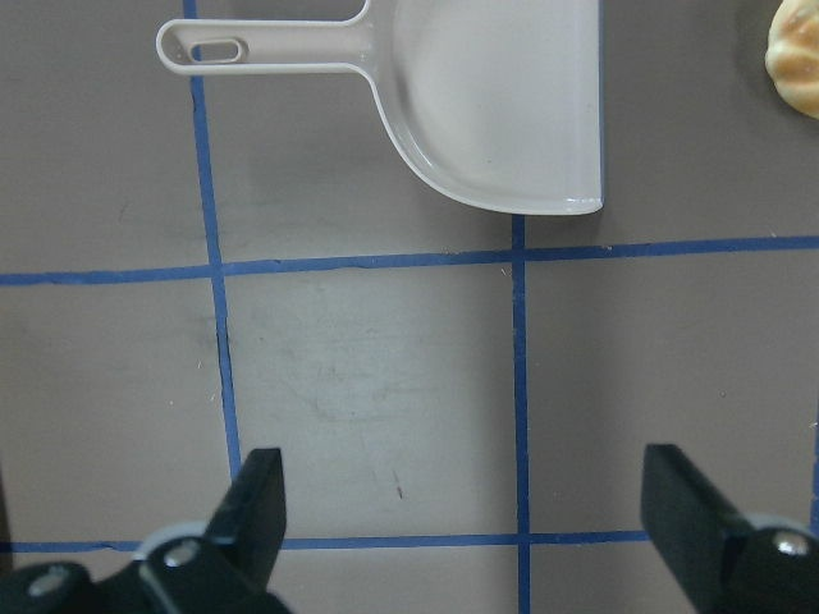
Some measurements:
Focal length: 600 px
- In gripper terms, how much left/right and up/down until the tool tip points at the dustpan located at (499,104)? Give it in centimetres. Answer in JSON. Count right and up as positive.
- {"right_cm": 4.0, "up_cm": 12.5}
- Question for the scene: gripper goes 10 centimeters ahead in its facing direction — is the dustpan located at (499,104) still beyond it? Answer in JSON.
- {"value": true}
